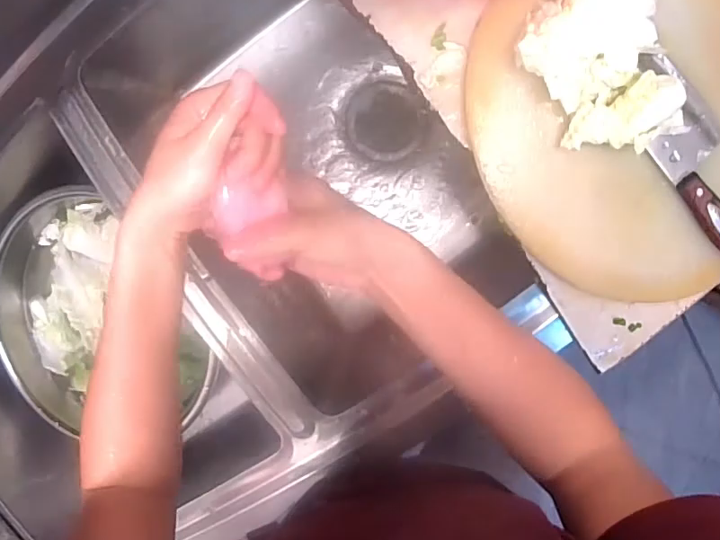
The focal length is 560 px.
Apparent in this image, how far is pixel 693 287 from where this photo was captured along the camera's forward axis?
1.509ft

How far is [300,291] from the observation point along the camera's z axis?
0.731 m

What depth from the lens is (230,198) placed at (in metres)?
0.333

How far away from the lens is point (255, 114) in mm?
313

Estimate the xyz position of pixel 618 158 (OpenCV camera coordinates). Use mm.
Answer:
(216, -91, 419)

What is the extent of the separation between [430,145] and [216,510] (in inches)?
21.72

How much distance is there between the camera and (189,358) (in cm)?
78.0

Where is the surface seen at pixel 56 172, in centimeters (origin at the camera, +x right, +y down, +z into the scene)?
(-42.1, -13.1, 67.7)

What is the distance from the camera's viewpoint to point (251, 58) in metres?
0.765

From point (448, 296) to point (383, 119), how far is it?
458 mm

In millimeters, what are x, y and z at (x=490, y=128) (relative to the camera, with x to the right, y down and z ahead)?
(107, -115, 434)

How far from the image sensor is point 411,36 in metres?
0.443

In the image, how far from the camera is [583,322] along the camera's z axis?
1.568 ft

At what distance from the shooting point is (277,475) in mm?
562
